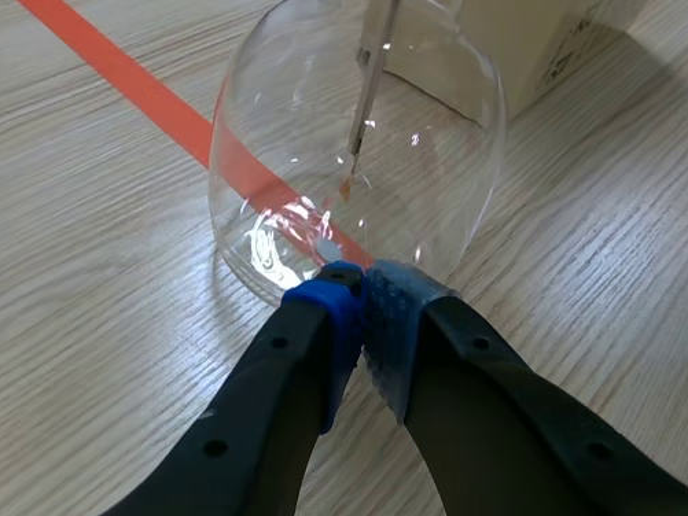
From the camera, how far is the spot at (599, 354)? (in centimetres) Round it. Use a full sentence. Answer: The estimated depth of the spot at (599, 354) from the camera is 21 centimetres.
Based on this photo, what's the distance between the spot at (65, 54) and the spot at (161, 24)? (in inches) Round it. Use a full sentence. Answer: Between the spot at (65, 54) and the spot at (161, 24), the distance is 2 inches.
